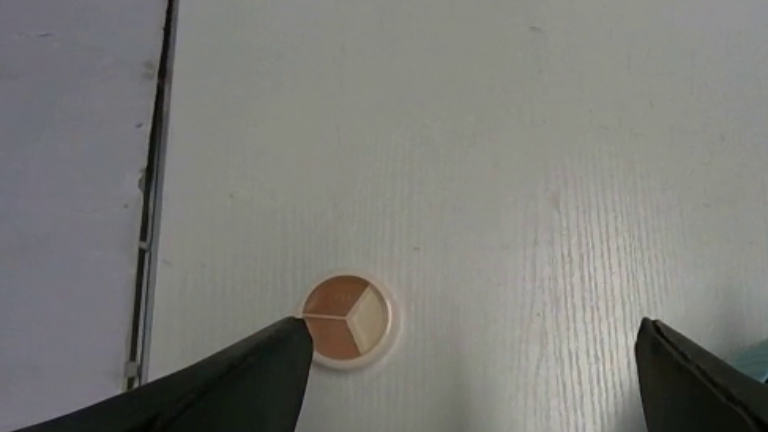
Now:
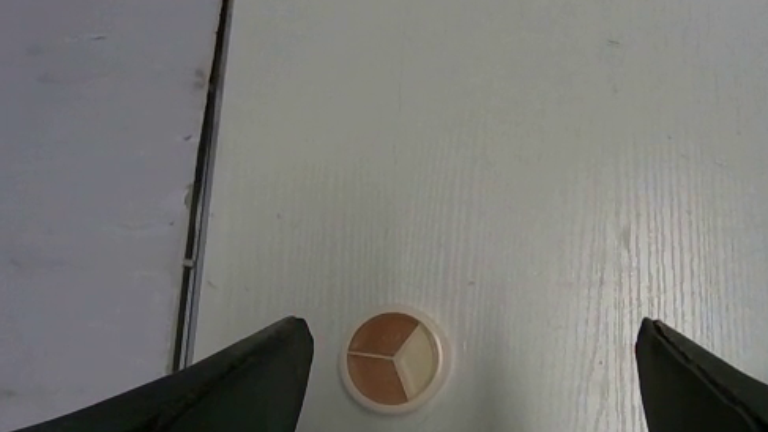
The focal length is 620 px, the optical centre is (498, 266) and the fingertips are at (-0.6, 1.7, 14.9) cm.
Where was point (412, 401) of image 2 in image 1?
[365, 355]
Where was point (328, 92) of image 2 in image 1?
[274, 82]
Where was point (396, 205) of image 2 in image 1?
[343, 180]
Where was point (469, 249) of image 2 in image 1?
[412, 217]
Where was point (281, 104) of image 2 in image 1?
[229, 94]
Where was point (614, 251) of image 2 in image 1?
[546, 214]
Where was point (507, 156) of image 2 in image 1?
[444, 133]
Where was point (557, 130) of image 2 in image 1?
[489, 108]
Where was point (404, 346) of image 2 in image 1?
[355, 306]
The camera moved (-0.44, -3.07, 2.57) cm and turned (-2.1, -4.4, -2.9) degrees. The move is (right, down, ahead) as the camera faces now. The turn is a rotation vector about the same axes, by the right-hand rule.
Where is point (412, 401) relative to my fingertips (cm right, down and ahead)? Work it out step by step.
Match in image 1: (365, 355)
Lens distortion: small
Corrected for the turn = (365, 355) rotated by (2.1, 4.4, 2.9) degrees = (411, 325)
Parallax in y = 325 − 401 = -76 px
Pixels from centre = 325 − 266 = 59 px
Depth = (focal length × move down − pixels from centre × move ahead) / parallax = (620 × (-3.07) − 59 × 2.57) / (-76) = (-1903.4 − 151.63) / (-76) = -2055.03 / (-76) = 27.0 cm
Right of the camera = (x − centre x) × depth / focal length = (412 − 498) × 27.0 / 620 = -3.7 cm
Down from the camera = (y − centre y) × depth / focal length = (401 − 266) × 27.0 / 620 = 5.9 cm
Offset = (right, down, depth) − fingertips = (-3.7, 5.9, 27.0) − (-0.6, 1.7, 14.9) = (-3.1, 4.2, 12.1) cm
Would the fingertips close on that exact spot? no
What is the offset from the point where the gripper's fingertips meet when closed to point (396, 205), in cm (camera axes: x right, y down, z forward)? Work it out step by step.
Match in image 1: (343, 180)
Lens distortion: small
Corrected for the turn = (343, 180) rotated by (2.1, 4.4, 2.9) degrees = (397, 152)
Parallax in y = 152 − 205 = -53 px
Pixels from centre = 152 − 266 = -114 px
Depth = (focal length × move down − pixels from centre × move ahead) / parallax = (620 × (-3.07) − (-114) × 2.57) / (-53) = (-1903.4 − (-292.98)) / (-53) = -1610.42 / (-53) = 30.4 cm
Right of the camera = (x − centre x) × depth / focal length = (396 − 498) × 30.4 / 620 = -5.0 cm
Down from the camera = (y − centre y) × depth / focal length = (205 − 266) × 30.4 / 620 = -3.0 cm
Offset = (right, down, depth) − fingertips = (-5.0, -3.0, 30.4) − (-0.6, 1.7, 14.9) = (-4.4, -4.7, 15.5) cm
Would the fingertips close on that exact spot? no
